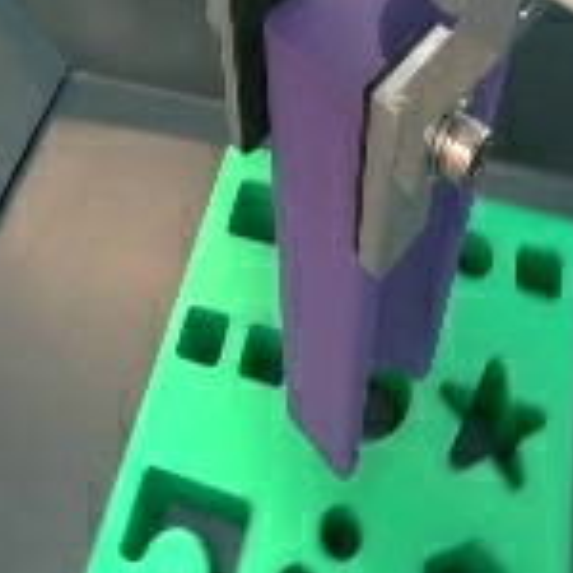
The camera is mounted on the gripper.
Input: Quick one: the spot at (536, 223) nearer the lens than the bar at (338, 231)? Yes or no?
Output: No
